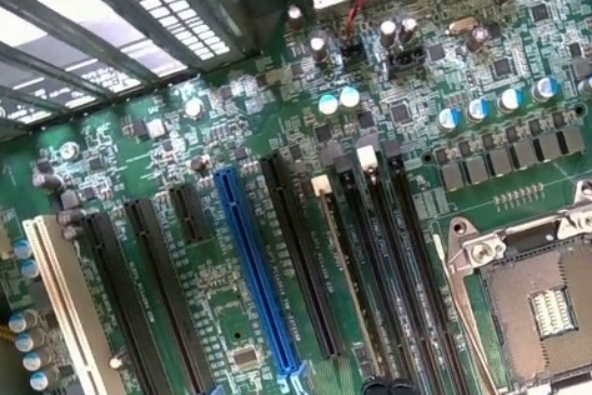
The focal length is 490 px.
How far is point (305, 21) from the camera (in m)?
0.204
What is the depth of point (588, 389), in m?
0.209
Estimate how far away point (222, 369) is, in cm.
22.0
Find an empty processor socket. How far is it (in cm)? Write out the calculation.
Position in the image: (550, 308)
Edge pixels: (537, 253), (573, 376)
Apparent size = √((573 - 537)² + (376 - 253)²) = 128 px
Physical size ≈ 5.6 cm
Distance from the camera = focal length · physical size / apparent size = 490 · 5.6 / 128 = 21.4 cm
